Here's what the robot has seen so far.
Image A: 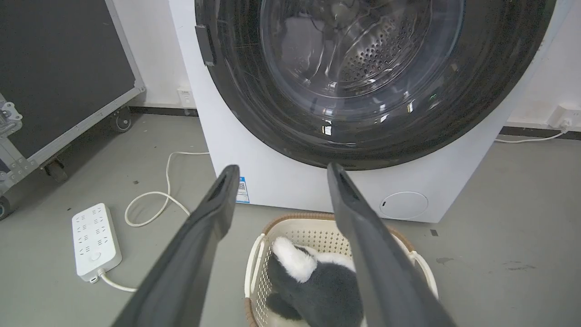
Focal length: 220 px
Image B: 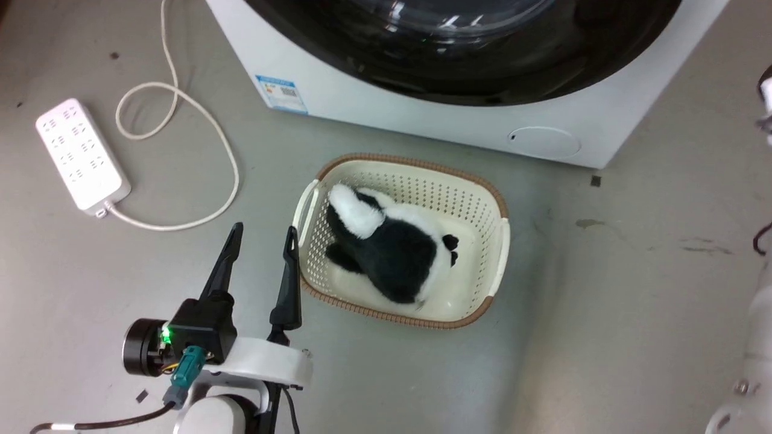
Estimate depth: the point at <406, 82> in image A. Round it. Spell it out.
Forty centimetres.
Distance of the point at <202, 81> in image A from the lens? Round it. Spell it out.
Forty-three centimetres.
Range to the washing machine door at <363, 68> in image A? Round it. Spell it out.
Forty-one centimetres.
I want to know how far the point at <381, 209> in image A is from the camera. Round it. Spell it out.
Fifty-eight centimetres.
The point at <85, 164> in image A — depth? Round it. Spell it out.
Eighty-eight centimetres.
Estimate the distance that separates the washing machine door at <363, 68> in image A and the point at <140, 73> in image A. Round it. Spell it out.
One hundred ten centimetres.
